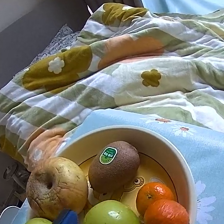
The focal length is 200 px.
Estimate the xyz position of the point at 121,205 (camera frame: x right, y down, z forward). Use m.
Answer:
(0.006, 0.078, 0.153)

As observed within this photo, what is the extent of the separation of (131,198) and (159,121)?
13.0 cm

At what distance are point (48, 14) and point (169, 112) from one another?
3.945 feet

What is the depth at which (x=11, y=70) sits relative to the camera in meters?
1.10

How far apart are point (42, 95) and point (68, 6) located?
0.90 m

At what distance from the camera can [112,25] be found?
92.7cm

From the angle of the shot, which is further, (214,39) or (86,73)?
(86,73)

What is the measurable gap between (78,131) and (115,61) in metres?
0.51

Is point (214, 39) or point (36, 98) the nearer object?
point (214, 39)

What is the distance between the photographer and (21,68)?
113.9 centimetres

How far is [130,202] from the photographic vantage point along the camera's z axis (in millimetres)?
194

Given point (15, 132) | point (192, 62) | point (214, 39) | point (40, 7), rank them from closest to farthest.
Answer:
point (192, 62) < point (214, 39) < point (15, 132) < point (40, 7)

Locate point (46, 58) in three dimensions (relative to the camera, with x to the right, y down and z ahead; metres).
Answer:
(-0.310, -0.258, 0.861)

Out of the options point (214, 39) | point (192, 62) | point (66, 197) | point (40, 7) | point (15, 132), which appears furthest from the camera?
point (40, 7)

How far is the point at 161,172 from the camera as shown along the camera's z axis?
203 millimetres

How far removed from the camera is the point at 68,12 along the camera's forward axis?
132.8 centimetres

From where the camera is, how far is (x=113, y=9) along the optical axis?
37.13 inches

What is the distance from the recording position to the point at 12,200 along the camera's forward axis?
1.15 m

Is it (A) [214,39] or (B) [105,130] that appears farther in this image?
(A) [214,39]

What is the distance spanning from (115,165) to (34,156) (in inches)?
22.00

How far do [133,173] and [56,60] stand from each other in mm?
740

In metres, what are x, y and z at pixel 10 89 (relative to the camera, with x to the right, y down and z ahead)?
(-0.484, -0.130, 0.840)

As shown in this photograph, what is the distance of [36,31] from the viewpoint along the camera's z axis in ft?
3.89
